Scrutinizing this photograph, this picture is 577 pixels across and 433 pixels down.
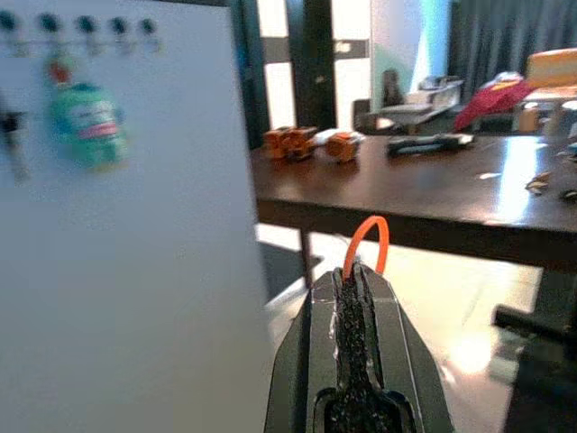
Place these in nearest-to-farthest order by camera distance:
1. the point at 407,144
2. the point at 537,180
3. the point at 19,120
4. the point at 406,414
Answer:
the point at 406,414, the point at 19,120, the point at 537,180, the point at 407,144

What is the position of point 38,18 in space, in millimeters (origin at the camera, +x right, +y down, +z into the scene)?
(-273, -209, 401)

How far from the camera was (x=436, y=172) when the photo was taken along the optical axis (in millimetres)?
859

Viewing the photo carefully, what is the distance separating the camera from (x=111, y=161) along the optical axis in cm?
45.7

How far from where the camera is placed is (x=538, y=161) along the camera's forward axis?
2.808 ft

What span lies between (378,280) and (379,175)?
2.633 feet

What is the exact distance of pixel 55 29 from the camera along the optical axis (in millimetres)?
414

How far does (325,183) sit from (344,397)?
31.07 inches

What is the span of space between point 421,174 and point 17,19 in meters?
0.757

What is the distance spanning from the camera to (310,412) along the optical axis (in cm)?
6.6

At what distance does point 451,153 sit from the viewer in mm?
968

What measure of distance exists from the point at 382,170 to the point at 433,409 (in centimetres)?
86.1

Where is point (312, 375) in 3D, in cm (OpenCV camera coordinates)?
(0.4, 3.1, 7.1)

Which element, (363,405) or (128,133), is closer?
(363,405)

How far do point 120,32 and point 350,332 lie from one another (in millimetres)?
519

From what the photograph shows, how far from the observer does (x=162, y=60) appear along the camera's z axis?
52.0 cm

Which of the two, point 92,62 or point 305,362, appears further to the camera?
point 92,62

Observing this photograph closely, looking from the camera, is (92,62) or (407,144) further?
(407,144)

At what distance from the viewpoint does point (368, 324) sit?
0.272 feet

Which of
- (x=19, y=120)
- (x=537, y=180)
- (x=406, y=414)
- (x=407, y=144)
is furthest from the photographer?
(x=407, y=144)

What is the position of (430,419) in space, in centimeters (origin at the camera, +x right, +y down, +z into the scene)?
(2.4, 3.6, 6.4)

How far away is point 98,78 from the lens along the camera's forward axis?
45.5 cm
